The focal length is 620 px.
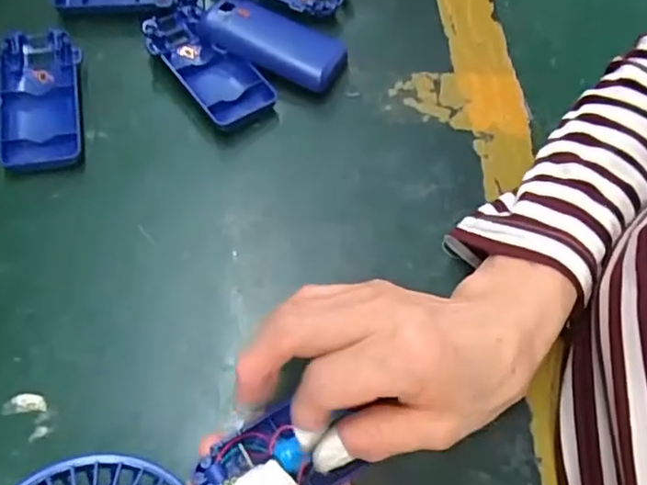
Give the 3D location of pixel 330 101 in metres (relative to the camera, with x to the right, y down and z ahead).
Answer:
(0.005, -0.089, 0.390)

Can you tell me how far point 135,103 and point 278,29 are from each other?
0.103m

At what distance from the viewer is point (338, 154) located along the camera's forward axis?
0.379m

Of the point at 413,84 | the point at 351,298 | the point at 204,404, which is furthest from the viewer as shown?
the point at 413,84

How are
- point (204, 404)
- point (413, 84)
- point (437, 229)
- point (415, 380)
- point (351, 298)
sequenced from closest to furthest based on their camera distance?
point (415, 380) → point (351, 298) → point (204, 404) → point (437, 229) → point (413, 84)

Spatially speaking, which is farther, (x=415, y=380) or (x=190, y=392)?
(x=190, y=392)

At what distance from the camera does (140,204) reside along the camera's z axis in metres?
0.360

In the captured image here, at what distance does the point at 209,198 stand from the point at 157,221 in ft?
0.105

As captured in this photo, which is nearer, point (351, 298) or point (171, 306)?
point (351, 298)

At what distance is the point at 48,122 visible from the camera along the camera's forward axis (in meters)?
0.367

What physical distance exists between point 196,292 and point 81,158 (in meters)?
0.110

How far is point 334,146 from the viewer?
38.1cm

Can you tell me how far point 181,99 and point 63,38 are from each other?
8.2cm

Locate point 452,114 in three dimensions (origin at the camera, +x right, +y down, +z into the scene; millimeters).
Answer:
(83, -83, 395)

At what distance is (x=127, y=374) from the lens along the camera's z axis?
0.320 meters

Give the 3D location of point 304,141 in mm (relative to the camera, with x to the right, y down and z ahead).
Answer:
(-11, -62, 381)

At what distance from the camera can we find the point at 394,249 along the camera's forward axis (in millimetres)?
358

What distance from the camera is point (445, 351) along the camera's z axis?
23.8 cm

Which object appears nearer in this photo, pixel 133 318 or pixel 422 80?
pixel 133 318

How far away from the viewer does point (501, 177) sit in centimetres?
37.6

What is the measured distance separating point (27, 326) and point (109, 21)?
213mm

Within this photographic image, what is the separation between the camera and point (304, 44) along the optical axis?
1.295 ft
